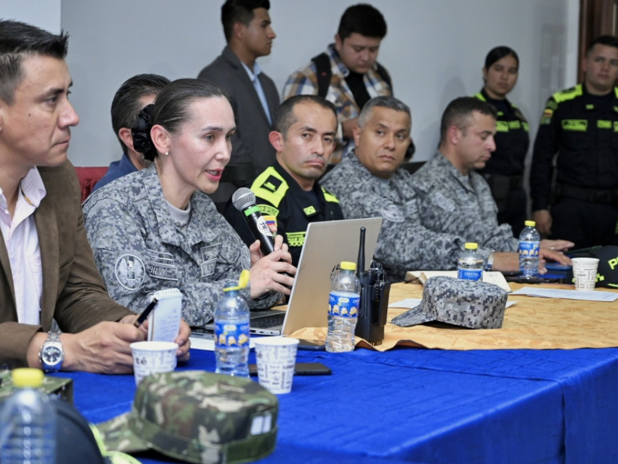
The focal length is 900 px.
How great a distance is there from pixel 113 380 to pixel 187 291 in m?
0.54

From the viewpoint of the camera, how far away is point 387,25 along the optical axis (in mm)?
6081

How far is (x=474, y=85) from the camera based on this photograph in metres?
6.84

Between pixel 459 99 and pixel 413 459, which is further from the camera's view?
pixel 459 99

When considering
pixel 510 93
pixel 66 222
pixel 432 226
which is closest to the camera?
pixel 66 222

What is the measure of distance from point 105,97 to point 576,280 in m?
2.33

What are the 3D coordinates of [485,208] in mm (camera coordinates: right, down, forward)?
(838, -111, 4333)

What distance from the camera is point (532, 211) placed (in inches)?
238

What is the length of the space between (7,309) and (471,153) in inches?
114

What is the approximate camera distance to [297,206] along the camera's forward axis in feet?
10.6

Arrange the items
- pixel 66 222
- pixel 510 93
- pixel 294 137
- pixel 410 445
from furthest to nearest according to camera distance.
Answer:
pixel 510 93
pixel 294 137
pixel 66 222
pixel 410 445

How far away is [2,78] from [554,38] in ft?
21.5

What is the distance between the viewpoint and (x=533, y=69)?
24.5 ft

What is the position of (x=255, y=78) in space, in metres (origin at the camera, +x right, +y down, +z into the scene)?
(-0.27, -0.78, 4.54)

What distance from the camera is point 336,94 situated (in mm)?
4996

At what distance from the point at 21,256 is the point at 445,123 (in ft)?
9.53

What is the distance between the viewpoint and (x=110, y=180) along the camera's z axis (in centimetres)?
286

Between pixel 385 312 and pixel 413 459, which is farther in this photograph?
pixel 385 312

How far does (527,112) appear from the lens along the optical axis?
742 cm

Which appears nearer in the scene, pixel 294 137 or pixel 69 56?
pixel 294 137

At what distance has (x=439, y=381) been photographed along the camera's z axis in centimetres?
169

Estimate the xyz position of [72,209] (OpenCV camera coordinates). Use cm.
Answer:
(-53, -5, 201)

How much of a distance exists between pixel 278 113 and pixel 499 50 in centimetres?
318
